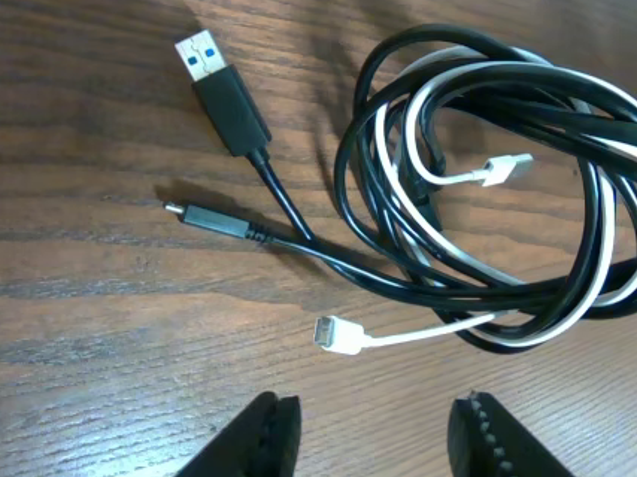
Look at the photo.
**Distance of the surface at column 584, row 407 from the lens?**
The depth is 11.2 inches.

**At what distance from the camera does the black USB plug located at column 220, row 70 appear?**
Depth: 6.3 inches.

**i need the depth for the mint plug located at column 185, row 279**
I can't spot any mint plug.

